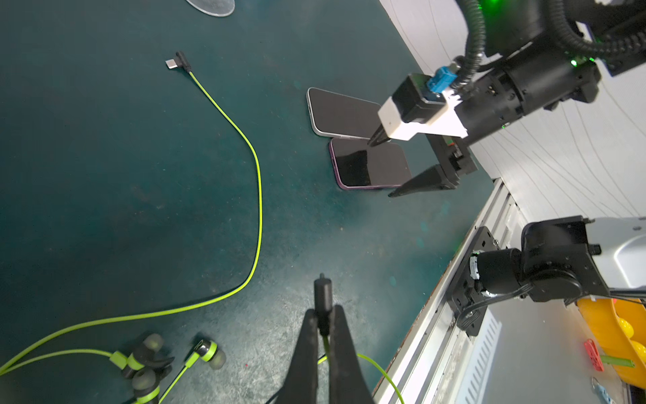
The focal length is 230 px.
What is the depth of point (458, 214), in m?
0.423
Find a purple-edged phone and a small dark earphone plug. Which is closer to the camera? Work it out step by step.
Purple-edged phone: at (368, 167), depth ≈ 33.6 cm
Small dark earphone plug: at (207, 352), depth ≈ 16.9 cm
Comparison: 16.9 < 33.6
Answer: small dark earphone plug
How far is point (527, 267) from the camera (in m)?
0.302
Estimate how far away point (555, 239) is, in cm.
28.8
